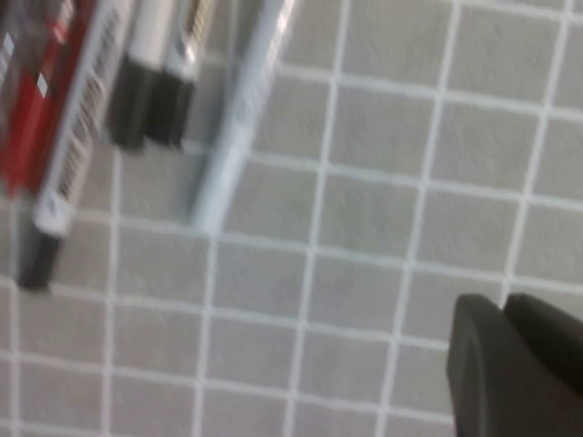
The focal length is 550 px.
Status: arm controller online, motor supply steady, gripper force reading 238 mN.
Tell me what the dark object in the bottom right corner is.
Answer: It appears to be part of the robot's or hand-held gripper.
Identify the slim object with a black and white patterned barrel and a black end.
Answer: It looks like a pen.
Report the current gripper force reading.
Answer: The gripper force reading is 238 mN.
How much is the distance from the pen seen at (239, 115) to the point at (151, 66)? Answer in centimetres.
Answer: I get 4.4 cm.
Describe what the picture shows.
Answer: Several pens or markers lie in the upper left on a gray surface with a white grid, with a dark gripper part at the lower right.
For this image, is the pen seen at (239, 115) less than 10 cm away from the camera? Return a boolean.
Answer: false
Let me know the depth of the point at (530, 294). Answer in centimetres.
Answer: Its depth is about 27.5 cm.
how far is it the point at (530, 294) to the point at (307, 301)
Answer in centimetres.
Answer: approx 11.0 cm
